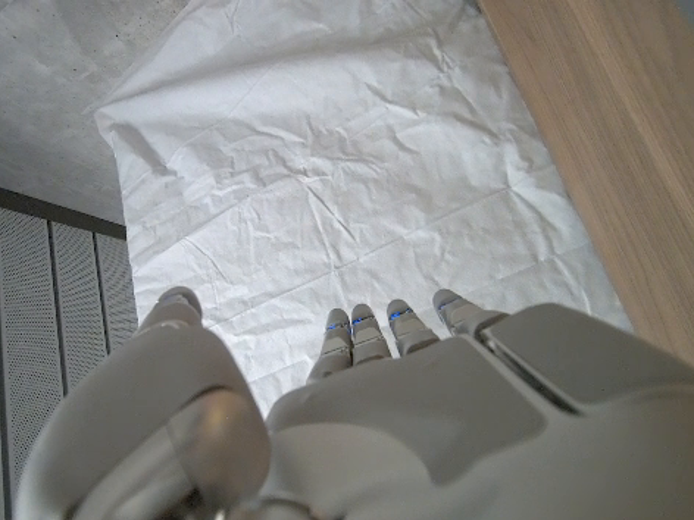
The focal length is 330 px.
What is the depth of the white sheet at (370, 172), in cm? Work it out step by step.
Actual size ≈ 83.3 cm
Edge pixels: (128, 228), (536, 134)
Size in pixels = sqrt((536 - 128)^2 + (228 - 134)^2) = 419 px
Depth = focal length * actual size / size in pixels = 330 * 83.3 / 419 = 65.6 cm
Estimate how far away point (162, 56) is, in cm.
83.2
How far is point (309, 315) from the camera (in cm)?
58.8
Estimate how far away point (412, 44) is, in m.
0.563
